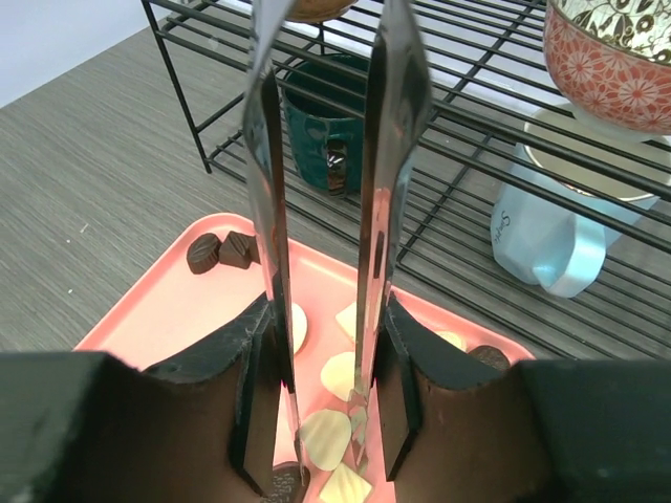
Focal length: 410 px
the surface at (151, 19) z-depth:
28.5 cm.
the surface at (327, 472) camera depth:
25.1 cm.
viewer distance to the surface at (103, 188):
40.3 cm.
farther from viewpoint the surface at (624, 230) vs the surface at (65, 39):
The surface at (65, 39).
